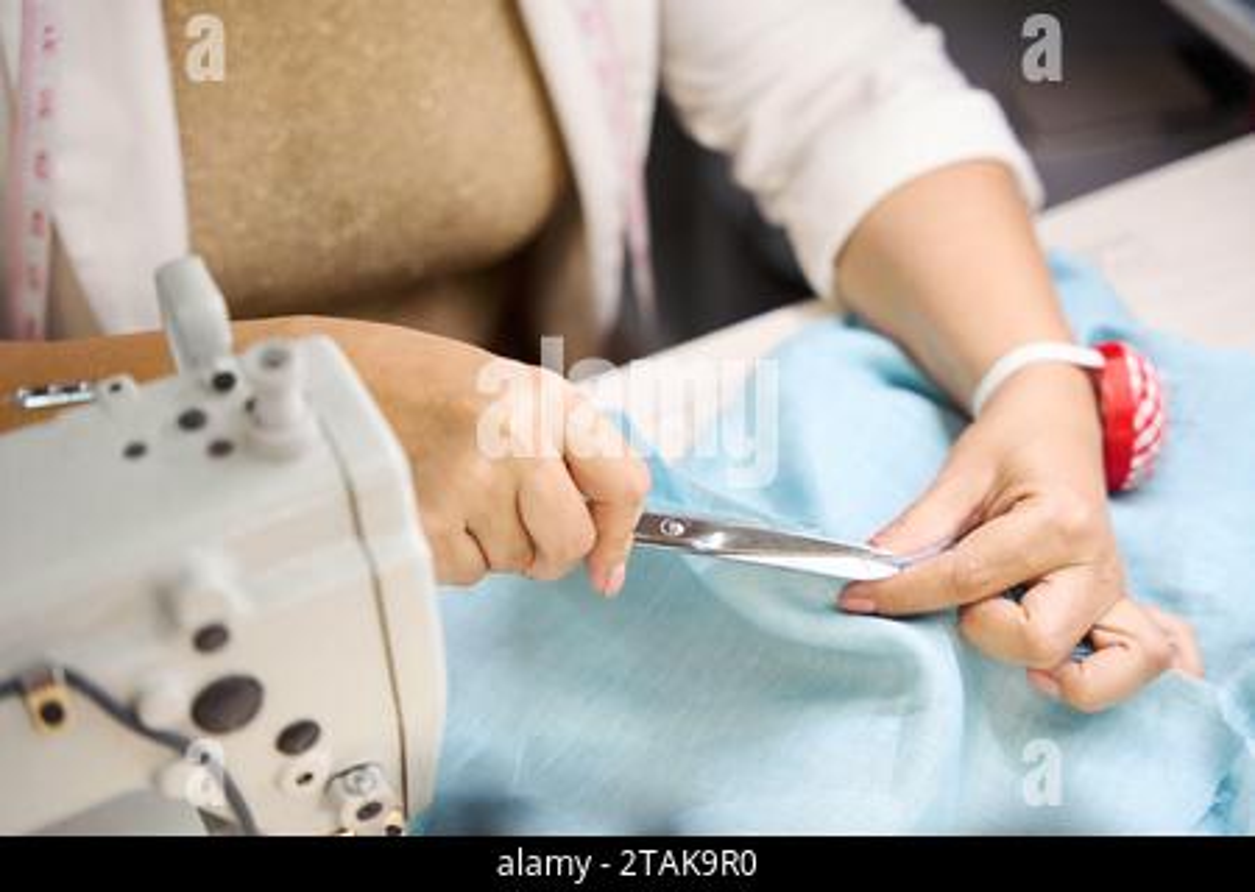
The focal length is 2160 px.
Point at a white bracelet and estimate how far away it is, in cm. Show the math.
Position in the image: (1027, 360)
Opposite edges: (971, 397), (1094, 349)
Span in the image = sqrt((1094 - 971)^2 + (397 - 349)^2) = 132 px
Physical span ≈ 5.2 cm
Depth = focal length * physical span / span in the image = 2160 * 5.2 / 132 = 85.1 cm
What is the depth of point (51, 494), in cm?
58.6
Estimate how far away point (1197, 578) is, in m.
0.812
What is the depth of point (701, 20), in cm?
95.8
